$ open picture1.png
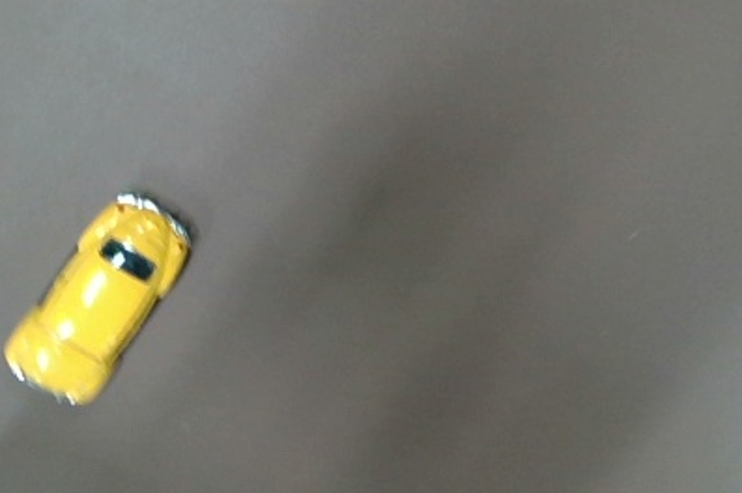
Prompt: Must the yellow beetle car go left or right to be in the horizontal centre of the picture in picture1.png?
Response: right

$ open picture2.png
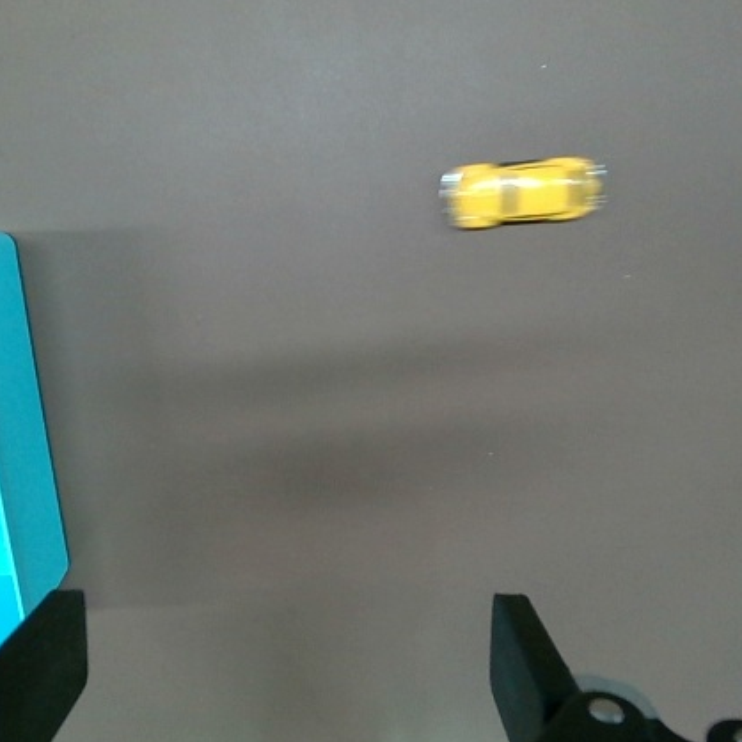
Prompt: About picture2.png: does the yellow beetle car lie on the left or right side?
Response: right

